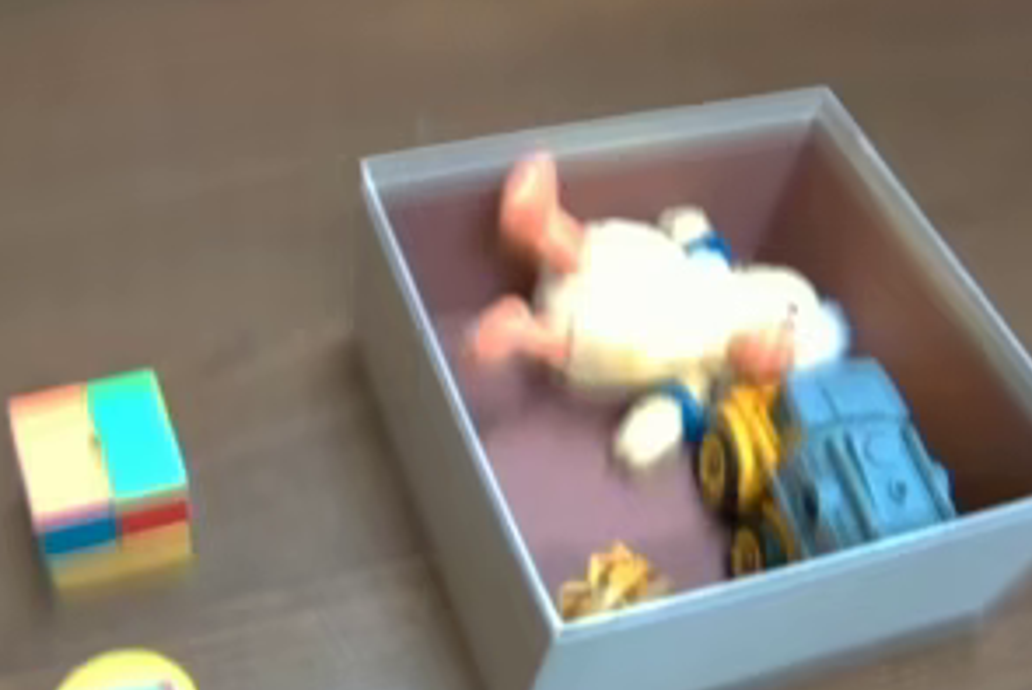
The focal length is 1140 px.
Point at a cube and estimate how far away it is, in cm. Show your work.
Position in the image: (99, 478)
Edges: (83, 383), (126, 578)
Apparent size = √((126 - 83)² + (578 - 383)²) = 200 px
Physical size ≈ 6.8 cm
Distance from the camera = focal length × physical size / apparent size = 1140 × 6.8 / 200 = 38.8 cm
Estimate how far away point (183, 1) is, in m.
0.58
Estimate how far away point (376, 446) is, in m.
0.45
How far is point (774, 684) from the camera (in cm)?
40.5
